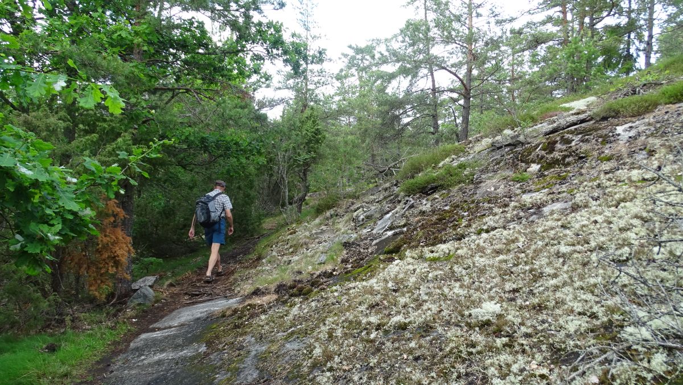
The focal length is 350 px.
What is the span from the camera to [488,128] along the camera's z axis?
10438mm

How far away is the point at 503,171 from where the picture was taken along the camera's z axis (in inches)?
289

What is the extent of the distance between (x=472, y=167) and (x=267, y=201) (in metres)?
11.2

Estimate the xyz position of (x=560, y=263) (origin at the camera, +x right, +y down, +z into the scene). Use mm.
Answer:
(2155, 702, 3445)

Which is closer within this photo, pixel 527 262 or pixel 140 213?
pixel 527 262

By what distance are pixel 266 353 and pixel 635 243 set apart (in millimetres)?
3909

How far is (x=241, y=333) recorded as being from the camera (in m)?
4.79

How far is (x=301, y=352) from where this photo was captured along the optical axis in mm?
3641

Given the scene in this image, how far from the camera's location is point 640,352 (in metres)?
2.04

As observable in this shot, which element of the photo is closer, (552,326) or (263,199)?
(552,326)

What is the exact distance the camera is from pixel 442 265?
15.1ft

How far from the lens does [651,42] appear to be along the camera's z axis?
14.7m

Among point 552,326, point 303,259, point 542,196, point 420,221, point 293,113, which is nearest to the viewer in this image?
point 552,326

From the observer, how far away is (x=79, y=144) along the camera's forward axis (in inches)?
229

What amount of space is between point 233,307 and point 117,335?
1.89m

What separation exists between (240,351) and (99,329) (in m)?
3.19

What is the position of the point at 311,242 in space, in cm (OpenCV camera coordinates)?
(-84, 141, 983)

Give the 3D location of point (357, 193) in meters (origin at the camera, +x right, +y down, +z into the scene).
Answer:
(0.58, 0.05, 12.57)

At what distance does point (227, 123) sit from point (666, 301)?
8889mm

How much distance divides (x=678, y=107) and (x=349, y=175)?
957 centimetres

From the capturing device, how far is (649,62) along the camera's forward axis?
14.7 metres

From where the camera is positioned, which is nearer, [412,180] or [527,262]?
[527,262]

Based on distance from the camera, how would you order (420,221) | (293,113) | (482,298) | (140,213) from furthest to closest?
(293,113) → (140,213) → (420,221) → (482,298)
